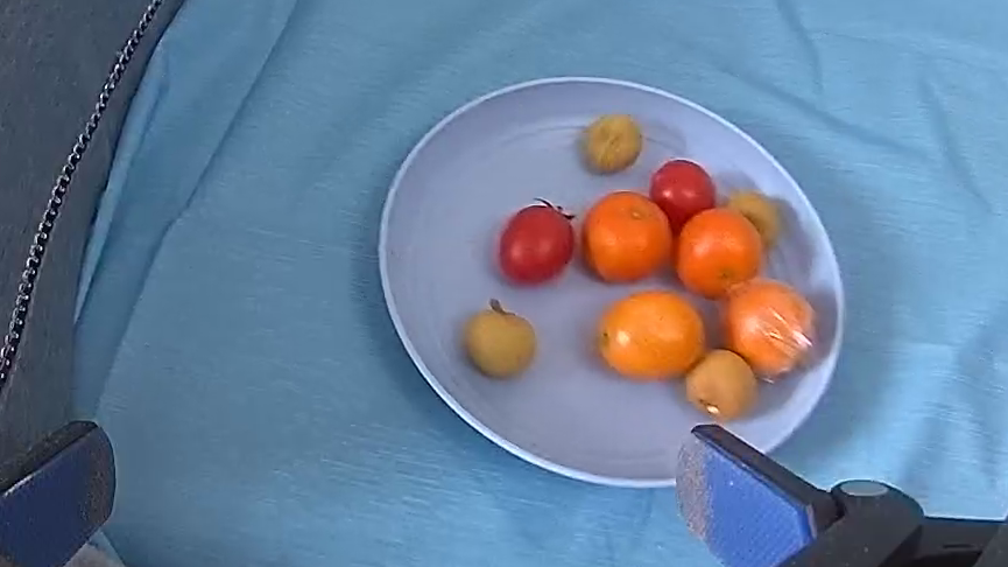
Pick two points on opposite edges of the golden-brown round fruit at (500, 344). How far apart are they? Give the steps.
Actual size ~ 2.8 cm
Edges: (466, 324), (530, 361)
Size in pixels = sqrt((530 - 466)**2 + (361 - 324)**2) = 74 px
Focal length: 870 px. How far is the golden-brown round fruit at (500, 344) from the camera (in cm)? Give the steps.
Distance from the camera = focal length * actual size / size in pixels = 870 * 2.8 / 74 = 32.9 cm
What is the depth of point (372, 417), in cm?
32.5
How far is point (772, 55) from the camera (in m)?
0.446
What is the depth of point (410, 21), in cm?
44.9
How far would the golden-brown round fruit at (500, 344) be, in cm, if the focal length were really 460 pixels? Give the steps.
Distance from the camera = focal length * actual size / size in pixels = 460 * 2.8 / 74 = 17.4 cm
